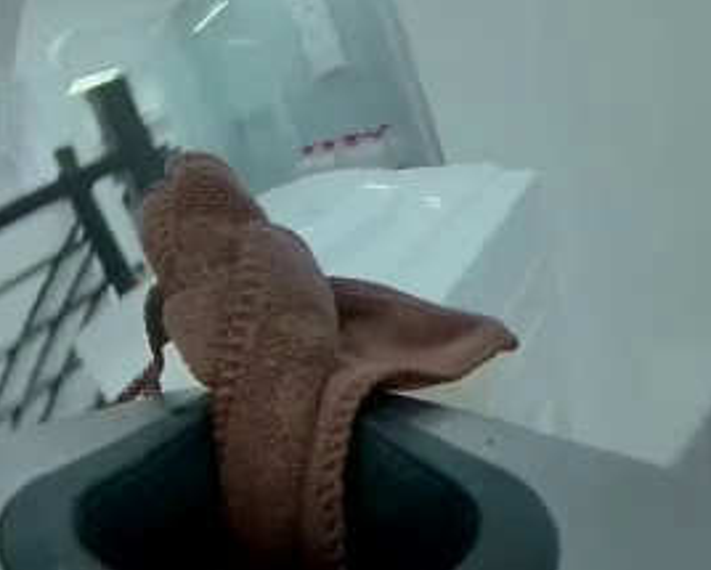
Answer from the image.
Estimate the camera's range to the brown cloth at <266, 332>. In cm, please. Answer in JSON.
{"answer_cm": 9.5}
Estimate depth: pixel <396, 226>. In cm, please. Answer in JSON.
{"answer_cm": 24.3}
From the camera's point of view, which is nearer: pixel <354, 412> or pixel <627, 51>? Answer in JSON.
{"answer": "pixel <354, 412>"}
the depth at pixel <3, 152>? In cm, please. Answer in JSON.
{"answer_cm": 416.0}
What's the distance to pixel <57, 64> from the camera position? In cm, please. Answer in JSON.
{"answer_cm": 284.1}
How far away from the viewer does pixel <311, 136> sit? In cm, please. Answer in JSON.
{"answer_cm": 332.8}
Taking depth into account, what's the distance between the brown cloth at <266, 332> and pixel <627, 51>? In cm, please. Answer in JSON.
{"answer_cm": 40.8}
